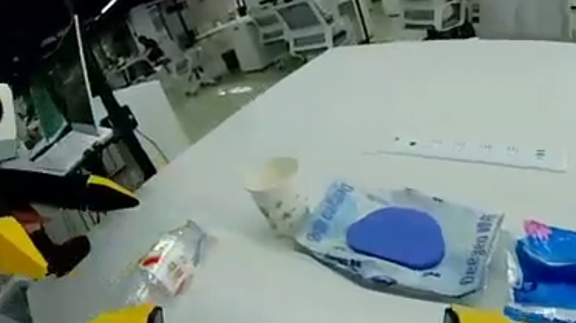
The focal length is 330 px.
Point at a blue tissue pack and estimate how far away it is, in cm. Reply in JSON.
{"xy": [408, 240], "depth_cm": 31.4}
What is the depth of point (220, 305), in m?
0.332
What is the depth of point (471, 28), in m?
2.456
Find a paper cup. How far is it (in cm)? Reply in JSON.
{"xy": [271, 186], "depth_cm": 38.1}
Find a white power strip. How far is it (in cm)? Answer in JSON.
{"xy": [507, 155], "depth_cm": 37.8}
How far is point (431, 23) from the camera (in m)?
2.405
